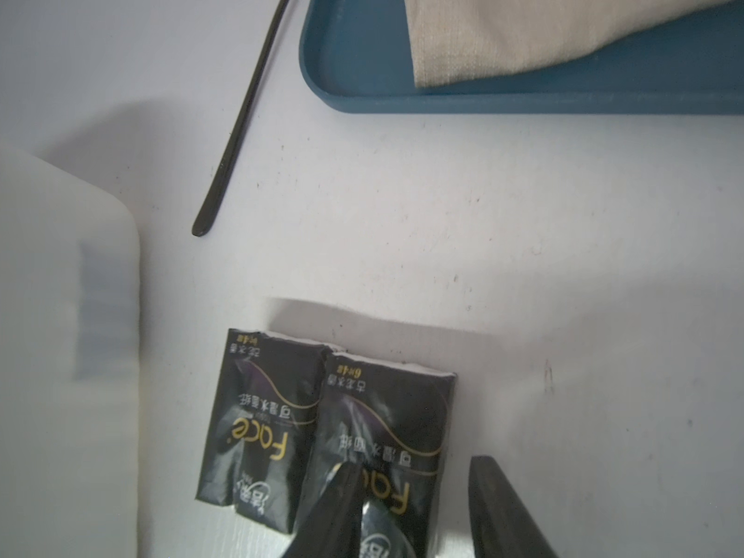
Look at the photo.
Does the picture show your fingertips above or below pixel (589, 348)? below
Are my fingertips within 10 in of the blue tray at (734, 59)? yep
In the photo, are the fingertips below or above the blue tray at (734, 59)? below
